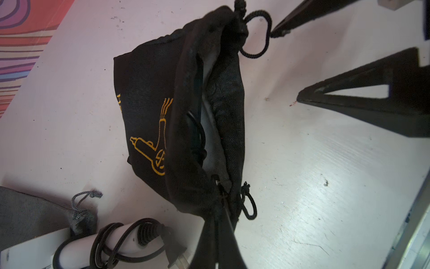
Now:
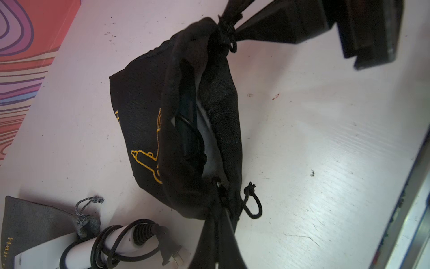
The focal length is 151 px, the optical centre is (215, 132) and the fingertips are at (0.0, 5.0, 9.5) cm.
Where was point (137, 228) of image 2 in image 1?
[142, 228]
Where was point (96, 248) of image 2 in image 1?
[96, 247]
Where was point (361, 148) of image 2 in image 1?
[375, 162]
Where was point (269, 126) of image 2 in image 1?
[285, 133]
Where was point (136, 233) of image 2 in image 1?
[141, 233]
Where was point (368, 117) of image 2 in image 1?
[384, 132]
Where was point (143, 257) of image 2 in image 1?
[146, 258]
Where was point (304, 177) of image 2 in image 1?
[318, 187]
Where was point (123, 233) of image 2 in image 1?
[127, 232]
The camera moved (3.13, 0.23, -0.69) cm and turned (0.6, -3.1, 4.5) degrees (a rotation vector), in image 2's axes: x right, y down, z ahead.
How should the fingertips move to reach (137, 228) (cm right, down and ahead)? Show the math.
Match in image 1: (142, 228)
Lens distortion: small
With the camera's turn undone = (142, 228) rotated by (-0.6, 3.1, -4.5) degrees = (159, 233)
Shift in x = 159 − 137 = 22 px
Pixels from centre = 159 − 215 = -56 px
Depth = (focal length × move right − pixels from centre × move ahead) / shift = (151 × 3.13 − (-56) × (-0.69)) / 22 = (472.63 − 38.64) / 22 = 433.99 / 22 = 19.7 cm
Right of the camera ≈ -10.2 cm
Down from the camera ≈ 11.8 cm
From the fingertips = (right, down, depth) − fingertips = (-10.2, 11.8, 19.7) − (0.0, 5.0, 9.5) = (-10.2, 6.8, 10.2) cm
Is that point where the fingertips would close? no
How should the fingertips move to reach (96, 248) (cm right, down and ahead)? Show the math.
Match in image 1: (96, 247)
Lens distortion: small
With the camera's turn undone = (96, 247) rotated by (-0.6, 3.1, -4.5) degrees = (117, 253)
Shift in x = 117 − 96 = 21 px
Pixels from centre = 117 − 215 = -98 px
Depth = (focal length × move right − pixels from centre × move ahead) / shift = (151 × 3.13 − (-98) × (-0.69)) / 21 = (472.63 − 67.62) / 21 = 405.01 / 21 = 19.3 cm
Right of the camera ≈ -15.4 cm
Down from the camera ≈ 13.9 cm
From the fingertips = (right, down, depth) − fingertips = (-15.4, 13.9, 19.3) − (0.0, 5.0, 9.5) = (-15.4, 8.9, 9.8) cm
Is that point where the fingertips would close? no
